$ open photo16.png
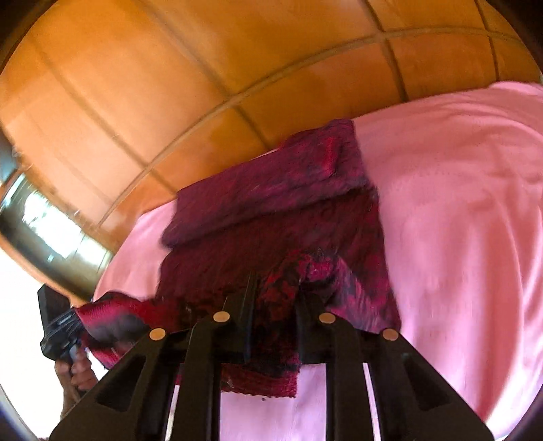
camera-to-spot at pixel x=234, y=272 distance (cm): 25.1
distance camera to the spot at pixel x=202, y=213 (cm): 32.7
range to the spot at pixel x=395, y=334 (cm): 6.1
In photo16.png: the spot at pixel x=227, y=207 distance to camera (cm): 29.7
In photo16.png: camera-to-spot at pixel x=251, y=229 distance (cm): 28.0
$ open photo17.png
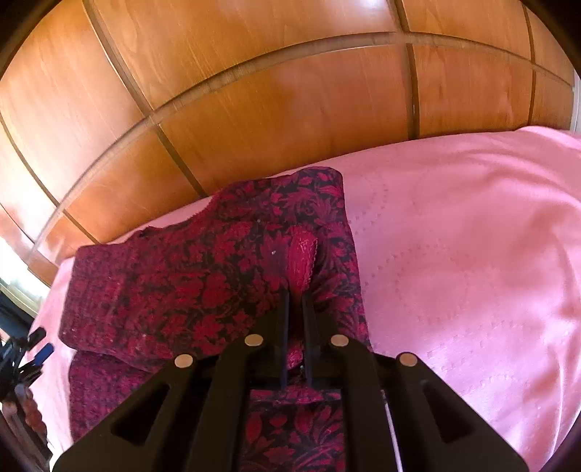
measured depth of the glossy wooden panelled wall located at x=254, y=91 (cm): 25.3
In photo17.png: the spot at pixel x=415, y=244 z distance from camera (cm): 16.3
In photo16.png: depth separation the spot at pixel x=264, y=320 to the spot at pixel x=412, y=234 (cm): 8.8
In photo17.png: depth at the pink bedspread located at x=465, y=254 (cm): 13.9
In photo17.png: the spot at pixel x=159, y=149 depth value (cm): 29.9
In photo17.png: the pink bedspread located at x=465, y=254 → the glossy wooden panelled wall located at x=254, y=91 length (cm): 31.1
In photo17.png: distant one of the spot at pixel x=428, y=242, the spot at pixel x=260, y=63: spot at pixel x=260, y=63
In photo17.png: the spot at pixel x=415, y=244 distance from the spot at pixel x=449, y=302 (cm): 5.8
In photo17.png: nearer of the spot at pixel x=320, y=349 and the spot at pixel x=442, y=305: spot at pixel x=320, y=349
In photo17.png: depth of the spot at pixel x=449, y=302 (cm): 12.4
